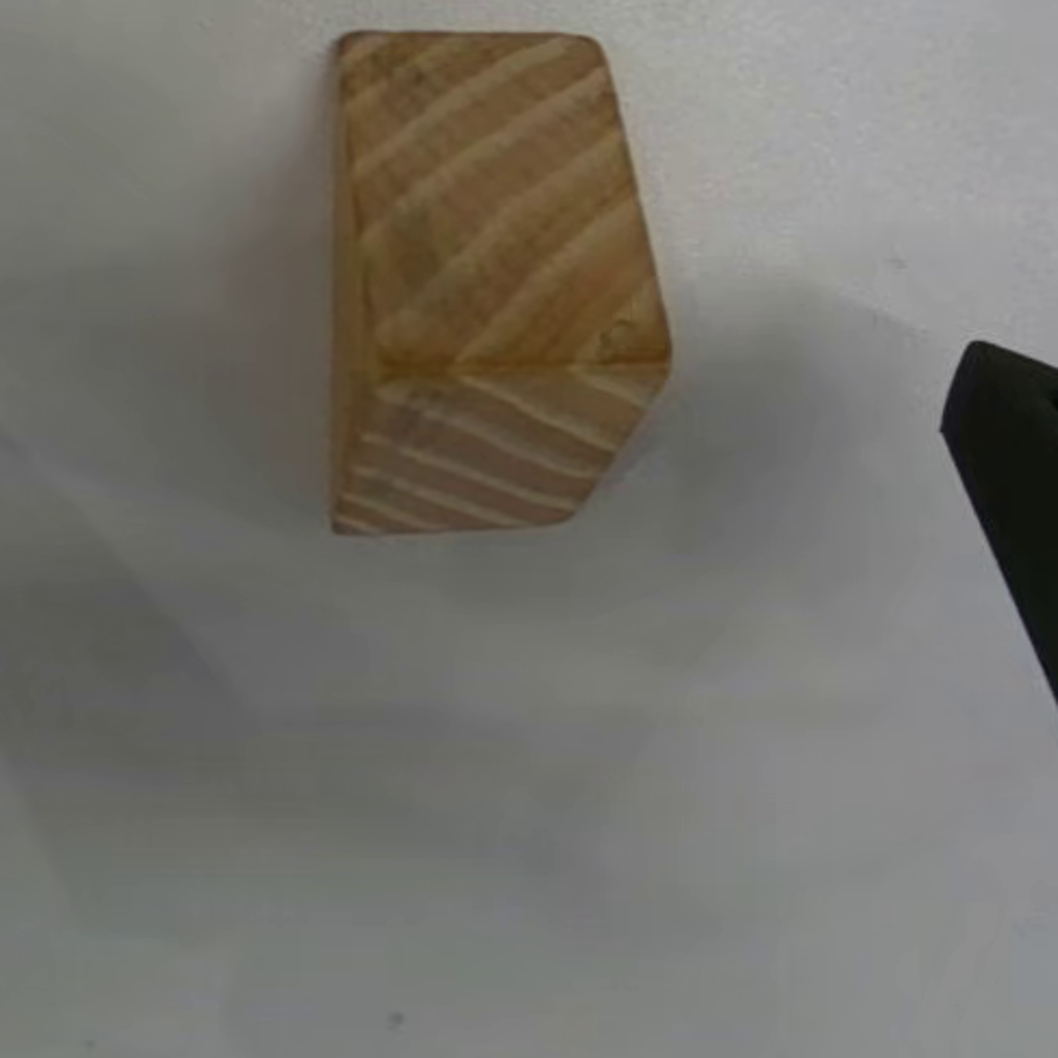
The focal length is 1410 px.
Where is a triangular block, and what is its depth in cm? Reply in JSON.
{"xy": [489, 279], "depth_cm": 11.8}
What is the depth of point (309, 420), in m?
0.140
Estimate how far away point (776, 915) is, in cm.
16.9
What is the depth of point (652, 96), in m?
0.133
